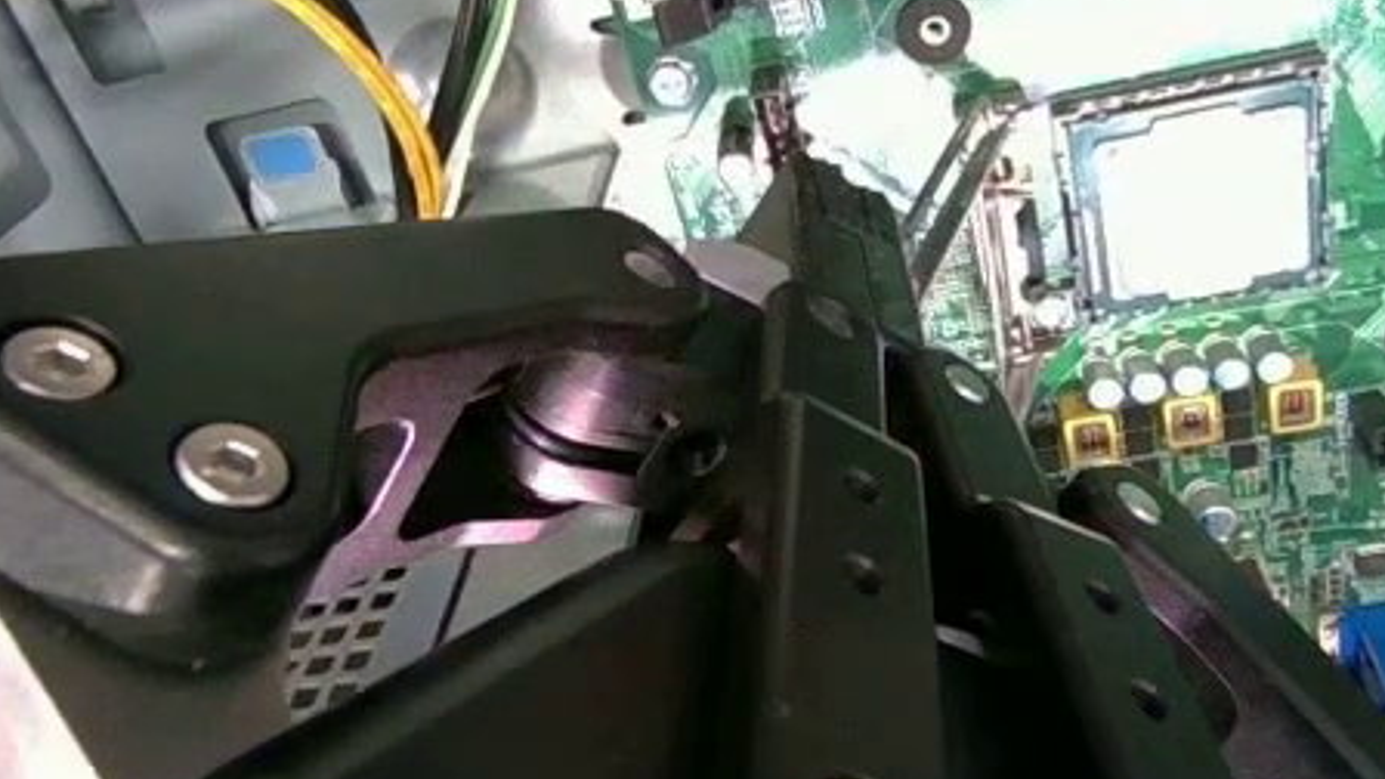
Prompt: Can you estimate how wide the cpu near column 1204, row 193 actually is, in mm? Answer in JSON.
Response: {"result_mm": 40}

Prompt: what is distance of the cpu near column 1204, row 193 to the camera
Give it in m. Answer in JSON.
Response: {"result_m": 0.199}

